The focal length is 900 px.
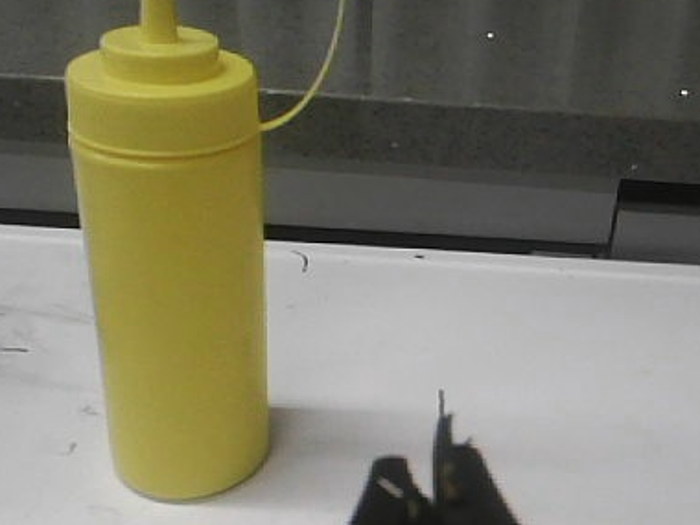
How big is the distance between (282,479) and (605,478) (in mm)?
134

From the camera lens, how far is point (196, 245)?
1.011 ft

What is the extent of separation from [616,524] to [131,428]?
19.0 centimetres

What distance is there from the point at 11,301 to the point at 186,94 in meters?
0.25

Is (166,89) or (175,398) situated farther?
(175,398)

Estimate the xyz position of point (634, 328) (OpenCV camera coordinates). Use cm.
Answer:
(15.3, 3.6, 47.8)

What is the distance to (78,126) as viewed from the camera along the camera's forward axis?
0.978ft

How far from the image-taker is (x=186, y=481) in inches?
13.91

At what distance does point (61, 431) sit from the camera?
39.6 cm

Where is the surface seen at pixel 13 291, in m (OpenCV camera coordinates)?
(-0.179, 0.016, 0.501)

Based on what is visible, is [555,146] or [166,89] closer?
[166,89]

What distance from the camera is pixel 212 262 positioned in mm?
313

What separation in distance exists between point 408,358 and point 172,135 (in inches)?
8.00

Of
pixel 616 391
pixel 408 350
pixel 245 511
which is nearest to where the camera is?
pixel 245 511

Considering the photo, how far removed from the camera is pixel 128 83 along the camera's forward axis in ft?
0.96

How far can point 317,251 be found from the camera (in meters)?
0.55

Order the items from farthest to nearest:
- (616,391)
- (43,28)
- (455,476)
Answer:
(43,28) → (616,391) → (455,476)

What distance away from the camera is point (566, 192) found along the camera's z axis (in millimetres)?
537

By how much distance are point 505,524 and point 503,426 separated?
32.2 centimetres

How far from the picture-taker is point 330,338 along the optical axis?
1.533 feet

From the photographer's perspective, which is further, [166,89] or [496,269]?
[496,269]

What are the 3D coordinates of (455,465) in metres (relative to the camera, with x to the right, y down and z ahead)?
(0.013, 0.024, 0.108)

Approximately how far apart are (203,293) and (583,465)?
0.586 feet
